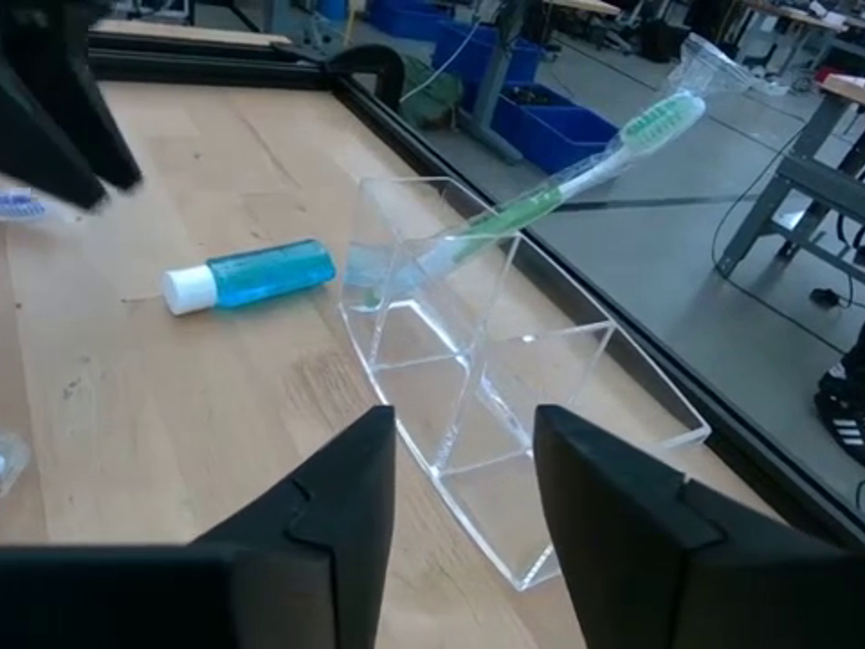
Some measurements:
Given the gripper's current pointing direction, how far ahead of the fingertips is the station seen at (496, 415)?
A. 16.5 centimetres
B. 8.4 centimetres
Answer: A
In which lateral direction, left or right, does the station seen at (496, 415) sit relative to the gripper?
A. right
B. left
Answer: A
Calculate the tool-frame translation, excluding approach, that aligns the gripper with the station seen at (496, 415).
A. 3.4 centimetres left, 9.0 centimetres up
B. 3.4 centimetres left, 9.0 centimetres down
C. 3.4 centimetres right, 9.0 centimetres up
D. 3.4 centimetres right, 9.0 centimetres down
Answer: D
